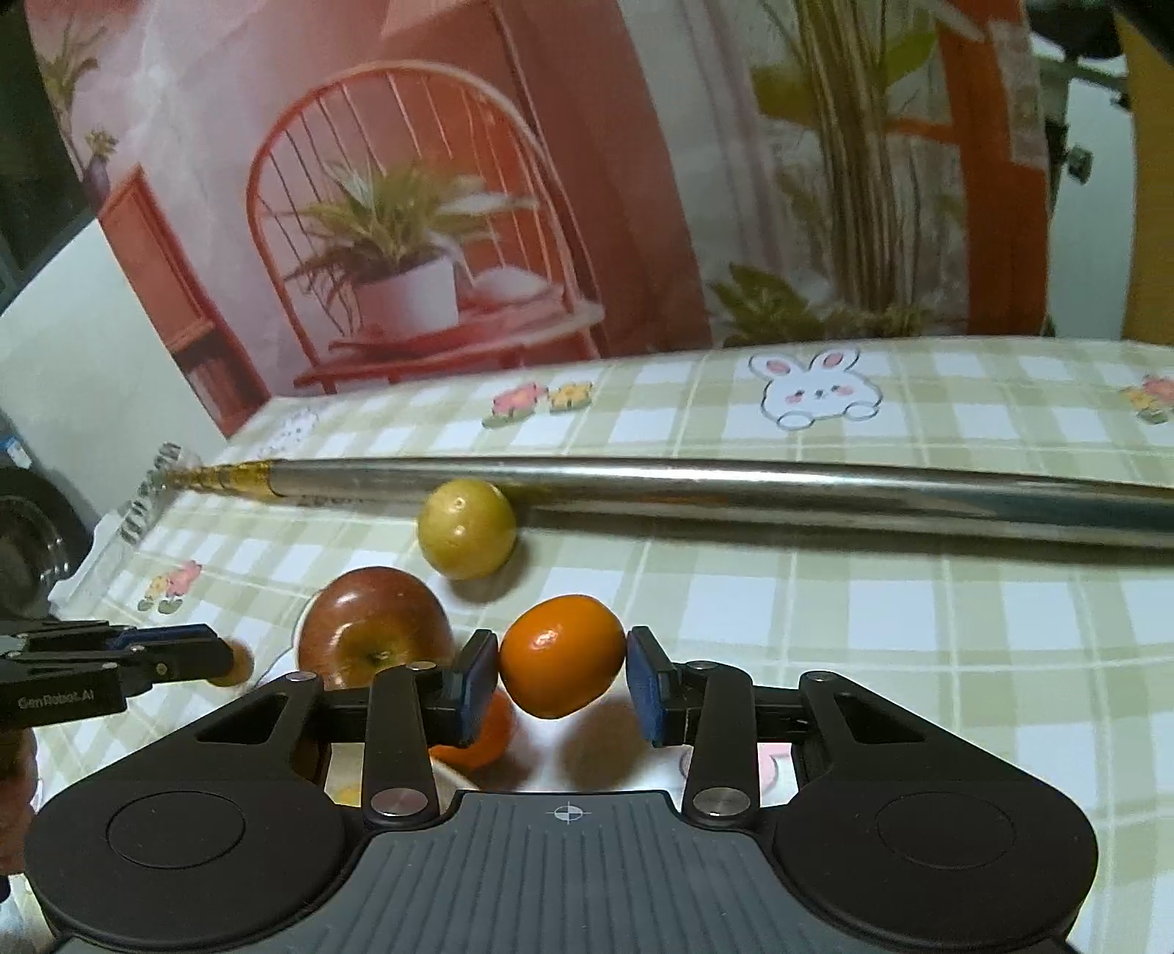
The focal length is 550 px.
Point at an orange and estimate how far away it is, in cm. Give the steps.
Position in the image: (560, 657)
Edge pixels: (507, 689), (617, 619)
Apparent size = √((617 - 507)² + (689 - 619)²) = 130 px
True size ≈ 3.5 cm
Distance from the camera = focal length · true size / apparent size = 550 · 3.5 / 130 = 14.8 cm
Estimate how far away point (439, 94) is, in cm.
41.7
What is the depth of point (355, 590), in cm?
19.6
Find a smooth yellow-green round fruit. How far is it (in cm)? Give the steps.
Position in the image: (467, 528)
Edge pixels: (466, 479), (466, 579)
Apparent size = 579 - 479 = 100 px
True size ≈ 4.7 cm
Distance from the camera = focal length · true size / apparent size = 550 · 4.7 / 100 = 25.9 cm
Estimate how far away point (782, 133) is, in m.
0.380
